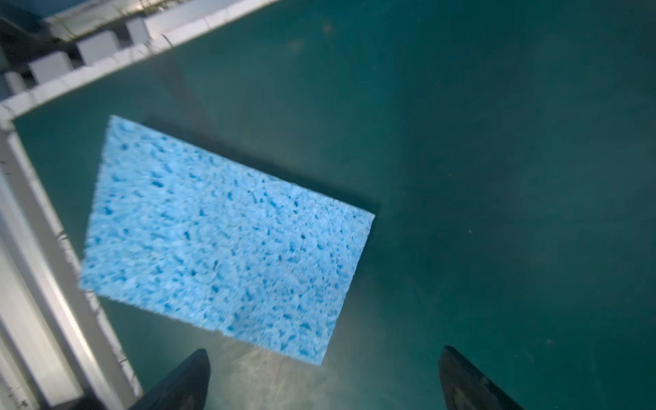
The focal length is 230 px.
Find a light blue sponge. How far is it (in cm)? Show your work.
Location: (215, 245)
Edges: (93, 200), (346, 292)
Size in pixels = sqrt((346 - 93)**2 + (292 - 200)**2) = 269 px
True size ~ 12.1 cm
Distance = focal length * true size / size in pixels = 230 * 12.1 / 269 = 10.3 cm
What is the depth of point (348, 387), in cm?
13.3
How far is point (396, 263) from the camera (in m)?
0.121
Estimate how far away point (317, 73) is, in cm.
10.8
